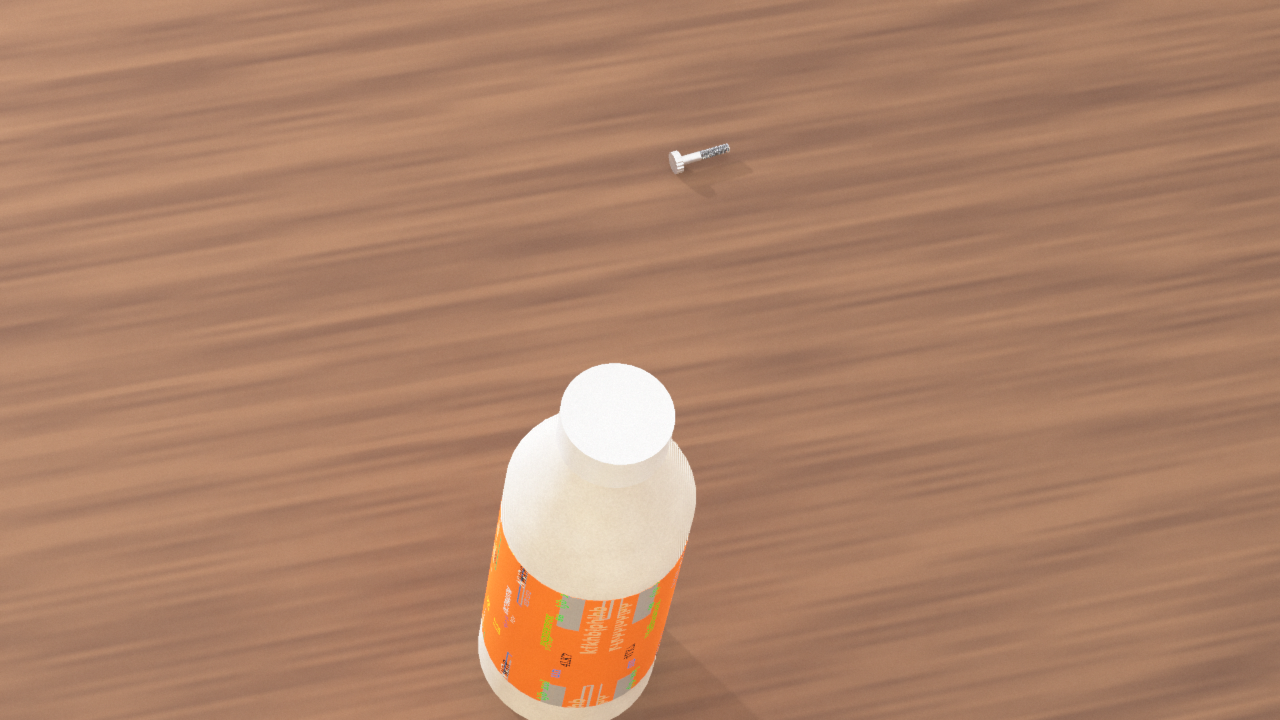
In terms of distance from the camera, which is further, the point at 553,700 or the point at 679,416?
the point at 679,416

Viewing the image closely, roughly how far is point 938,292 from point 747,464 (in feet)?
0.29

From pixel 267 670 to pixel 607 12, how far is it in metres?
0.26

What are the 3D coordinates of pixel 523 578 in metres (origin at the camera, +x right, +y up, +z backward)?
(-0.032, -0.059, -1.009)

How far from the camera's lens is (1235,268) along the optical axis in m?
1.18

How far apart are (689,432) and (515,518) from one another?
144mm

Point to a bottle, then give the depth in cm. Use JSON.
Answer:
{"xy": [587, 550], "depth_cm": 98.5}

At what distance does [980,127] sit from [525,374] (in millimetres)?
177

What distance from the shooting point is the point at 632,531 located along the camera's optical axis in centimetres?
98.3

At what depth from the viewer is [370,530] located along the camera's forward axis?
1100 millimetres

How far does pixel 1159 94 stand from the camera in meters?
1.21

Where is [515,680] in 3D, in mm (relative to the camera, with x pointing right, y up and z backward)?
(-36, -91, -1060)

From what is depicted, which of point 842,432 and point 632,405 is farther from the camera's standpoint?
point 842,432

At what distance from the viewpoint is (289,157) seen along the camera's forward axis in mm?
1161

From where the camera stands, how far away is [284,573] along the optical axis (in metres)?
1.09

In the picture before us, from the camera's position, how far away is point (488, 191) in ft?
3.82

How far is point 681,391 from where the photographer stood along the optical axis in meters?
1.14
